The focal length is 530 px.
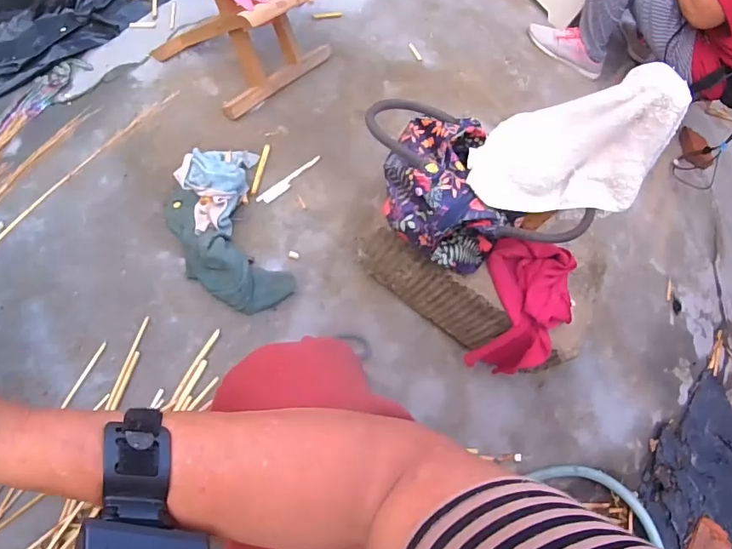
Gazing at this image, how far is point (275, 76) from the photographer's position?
3.241ft

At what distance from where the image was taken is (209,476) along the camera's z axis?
0.249m

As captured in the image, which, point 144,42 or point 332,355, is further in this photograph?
point 144,42

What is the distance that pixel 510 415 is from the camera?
888 millimetres

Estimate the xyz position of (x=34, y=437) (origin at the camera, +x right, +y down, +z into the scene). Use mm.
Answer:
(-164, 80, 213)

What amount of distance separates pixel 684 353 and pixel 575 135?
0.847 m

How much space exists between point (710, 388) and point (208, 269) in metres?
1.220

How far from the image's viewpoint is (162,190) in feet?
2.760

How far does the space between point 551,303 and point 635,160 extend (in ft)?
0.843

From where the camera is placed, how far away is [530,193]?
2.090 feet

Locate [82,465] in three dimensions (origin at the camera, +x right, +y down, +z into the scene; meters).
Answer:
(-0.141, 0.094, 0.221)

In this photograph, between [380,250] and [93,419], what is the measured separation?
0.576 m

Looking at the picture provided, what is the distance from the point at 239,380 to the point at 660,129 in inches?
19.73

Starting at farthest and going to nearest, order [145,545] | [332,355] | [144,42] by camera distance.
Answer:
1. [144,42]
2. [332,355]
3. [145,545]

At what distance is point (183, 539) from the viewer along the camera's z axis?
23.8 cm

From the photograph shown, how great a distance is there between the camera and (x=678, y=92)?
478 mm

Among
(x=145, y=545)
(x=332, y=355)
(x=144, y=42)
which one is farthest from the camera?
(x=144, y=42)

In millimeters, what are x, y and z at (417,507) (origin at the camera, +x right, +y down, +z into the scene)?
(27, 120, 250)

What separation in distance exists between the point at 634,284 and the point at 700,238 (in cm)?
43.9

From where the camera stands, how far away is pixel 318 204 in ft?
3.043

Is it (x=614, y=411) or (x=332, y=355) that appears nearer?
(x=332, y=355)

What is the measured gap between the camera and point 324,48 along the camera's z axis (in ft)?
3.484
